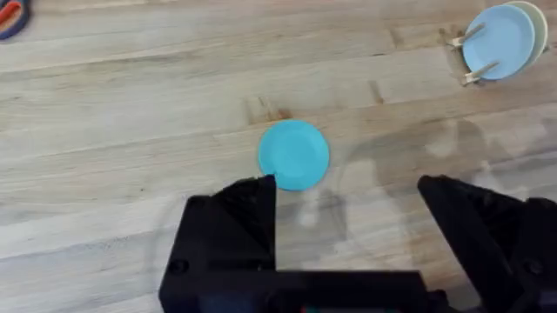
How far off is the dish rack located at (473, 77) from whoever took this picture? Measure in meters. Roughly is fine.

0.56 m.

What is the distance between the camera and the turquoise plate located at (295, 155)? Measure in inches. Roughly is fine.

20 in.

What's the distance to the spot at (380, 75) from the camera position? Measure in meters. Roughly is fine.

0.56 m.

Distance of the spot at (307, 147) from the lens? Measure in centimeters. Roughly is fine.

52 cm.

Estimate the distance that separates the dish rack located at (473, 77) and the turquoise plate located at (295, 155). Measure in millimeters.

345 mm.

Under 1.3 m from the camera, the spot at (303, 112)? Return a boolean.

True

